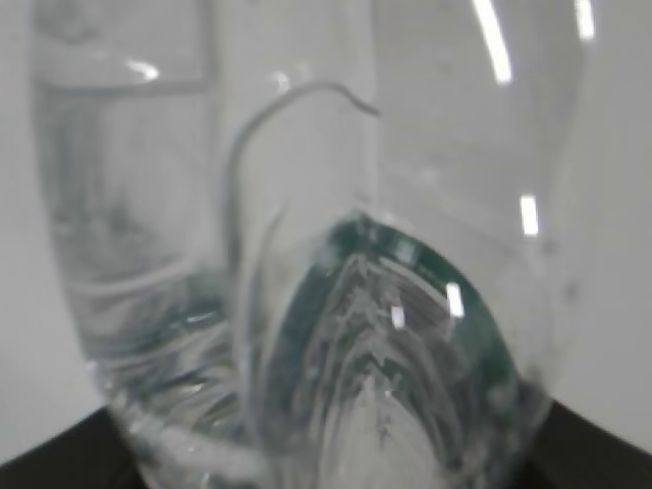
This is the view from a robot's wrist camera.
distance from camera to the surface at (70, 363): 34.4 cm
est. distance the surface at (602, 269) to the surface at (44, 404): 35.5 cm
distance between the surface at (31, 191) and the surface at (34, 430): 14.9 cm
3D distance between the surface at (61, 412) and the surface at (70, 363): 3.2 cm
